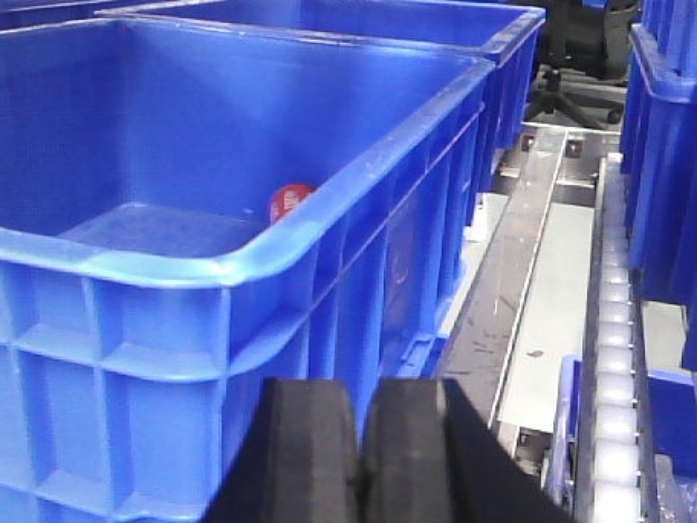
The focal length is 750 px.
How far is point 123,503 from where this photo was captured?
216 mm

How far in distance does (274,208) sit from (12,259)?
420 mm

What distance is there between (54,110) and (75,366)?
39.2 centimetres

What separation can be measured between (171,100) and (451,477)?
56.6cm

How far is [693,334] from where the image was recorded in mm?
444

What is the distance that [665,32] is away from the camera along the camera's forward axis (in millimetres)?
610

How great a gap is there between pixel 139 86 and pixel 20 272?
45.7 centimetres

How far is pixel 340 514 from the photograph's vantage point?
8.5cm

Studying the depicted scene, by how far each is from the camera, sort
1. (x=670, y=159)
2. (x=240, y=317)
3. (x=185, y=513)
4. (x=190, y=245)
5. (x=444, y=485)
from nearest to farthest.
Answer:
1. (x=444, y=485)
2. (x=240, y=317)
3. (x=185, y=513)
4. (x=670, y=159)
5. (x=190, y=245)

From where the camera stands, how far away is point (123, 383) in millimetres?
198

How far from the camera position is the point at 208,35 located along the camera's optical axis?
1.920 ft

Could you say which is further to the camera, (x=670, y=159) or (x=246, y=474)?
(x=670, y=159)

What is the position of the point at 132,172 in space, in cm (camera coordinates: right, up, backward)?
(-18.1, 7.5, -63.6)

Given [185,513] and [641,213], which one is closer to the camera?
[185,513]

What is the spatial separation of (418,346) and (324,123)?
206mm

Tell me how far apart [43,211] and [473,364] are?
32.6 centimetres

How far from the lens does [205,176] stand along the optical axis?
24.76 inches

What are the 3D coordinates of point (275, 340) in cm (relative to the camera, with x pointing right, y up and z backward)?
(-2.0, -2.1, -20.7)

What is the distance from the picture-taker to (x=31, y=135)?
20.56 inches

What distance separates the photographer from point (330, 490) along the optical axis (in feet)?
0.29

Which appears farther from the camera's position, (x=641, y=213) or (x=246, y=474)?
(x=641, y=213)

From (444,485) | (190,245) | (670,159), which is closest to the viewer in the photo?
(444,485)

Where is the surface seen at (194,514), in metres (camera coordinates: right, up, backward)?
(-0.042, -0.069, -0.213)
